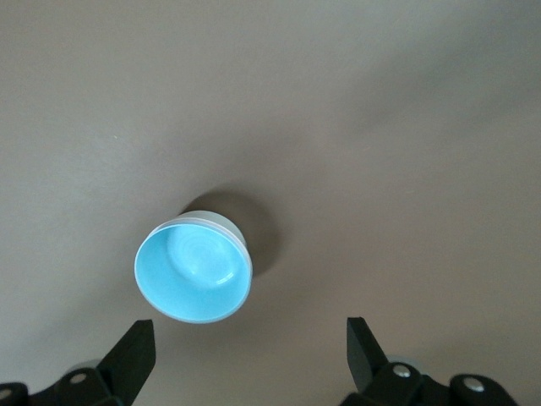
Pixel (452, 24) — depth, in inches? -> Roughly 11.6 inches from the viewpoint.
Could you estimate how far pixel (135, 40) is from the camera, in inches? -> I'd say 12.4 inches.
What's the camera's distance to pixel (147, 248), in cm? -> Somewhere near 32.8 centimetres.
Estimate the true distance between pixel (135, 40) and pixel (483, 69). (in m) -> Somewhere around 0.335 metres.
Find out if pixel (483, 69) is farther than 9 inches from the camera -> Yes
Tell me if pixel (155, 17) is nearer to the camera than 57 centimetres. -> Yes
